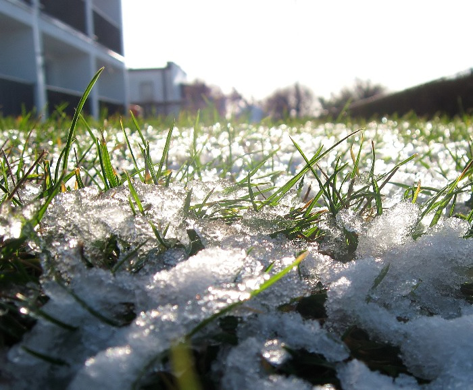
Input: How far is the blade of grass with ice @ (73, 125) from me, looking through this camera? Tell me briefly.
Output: I'd say 33.7 centimetres.
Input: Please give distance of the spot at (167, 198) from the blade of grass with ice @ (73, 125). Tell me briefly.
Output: roughly 6.4 centimetres
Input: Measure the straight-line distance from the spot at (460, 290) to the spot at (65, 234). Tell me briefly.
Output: Looks like 21.1 centimetres.
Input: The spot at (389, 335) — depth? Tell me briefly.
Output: Somewhere near 32.8 centimetres.
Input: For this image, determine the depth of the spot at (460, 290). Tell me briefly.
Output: About 33.4 centimetres.
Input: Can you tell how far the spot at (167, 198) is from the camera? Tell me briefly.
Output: Looks like 33.7 centimetres.
